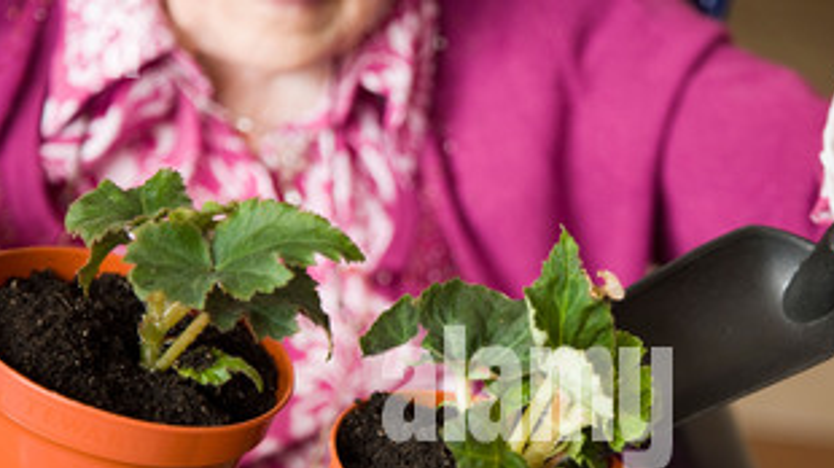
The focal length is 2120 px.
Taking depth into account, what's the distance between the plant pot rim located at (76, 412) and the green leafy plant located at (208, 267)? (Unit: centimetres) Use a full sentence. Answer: The distance from the plant pot rim located at (76, 412) to the green leafy plant located at (208, 267) is 6.9 cm.
